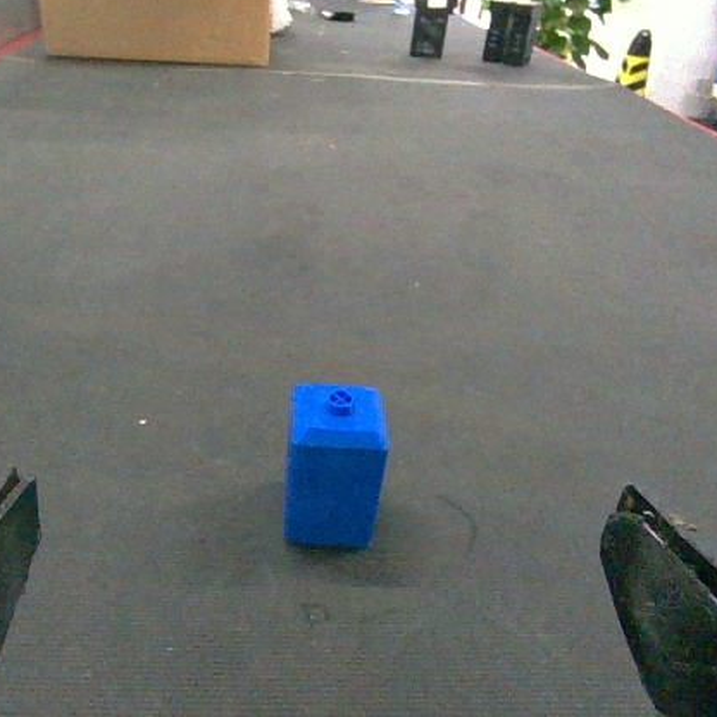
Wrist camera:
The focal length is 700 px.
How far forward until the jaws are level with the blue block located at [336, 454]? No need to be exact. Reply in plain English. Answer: I'd say 17 centimetres.
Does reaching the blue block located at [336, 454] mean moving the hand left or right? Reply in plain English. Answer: I'm going with right.
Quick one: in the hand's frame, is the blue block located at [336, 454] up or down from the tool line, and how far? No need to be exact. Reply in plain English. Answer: It's 14 centimetres down in the gripper's frame.
